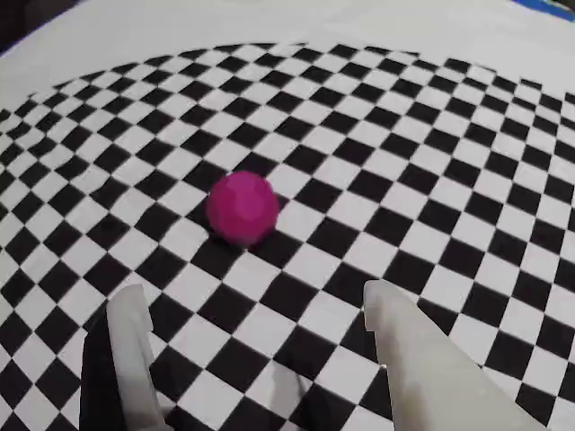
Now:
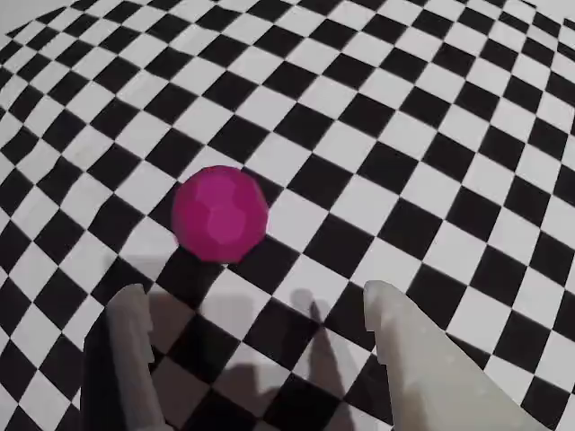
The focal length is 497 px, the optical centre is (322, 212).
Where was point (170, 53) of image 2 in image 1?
[199, 108]
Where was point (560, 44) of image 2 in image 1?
[514, 98]
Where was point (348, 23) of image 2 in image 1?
[338, 90]
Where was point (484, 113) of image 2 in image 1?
[447, 149]
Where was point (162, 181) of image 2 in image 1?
[195, 195]
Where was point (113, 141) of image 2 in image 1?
[154, 167]
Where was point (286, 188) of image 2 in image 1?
[292, 199]
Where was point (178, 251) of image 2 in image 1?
[208, 240]
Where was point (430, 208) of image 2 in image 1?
[403, 213]
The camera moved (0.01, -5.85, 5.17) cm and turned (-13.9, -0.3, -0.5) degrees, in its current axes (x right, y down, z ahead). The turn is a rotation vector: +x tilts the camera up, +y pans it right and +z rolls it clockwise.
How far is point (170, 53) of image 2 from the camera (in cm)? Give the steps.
Match in image 1: (199, 108)
Lens distortion: too large to triangulate
Depth by eye ≈ 23.0 cm
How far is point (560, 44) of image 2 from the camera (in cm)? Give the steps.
Match in image 1: (514, 98)
Lens distortion: too large to triangulate
Depth by eye ≈ 24.8 cm
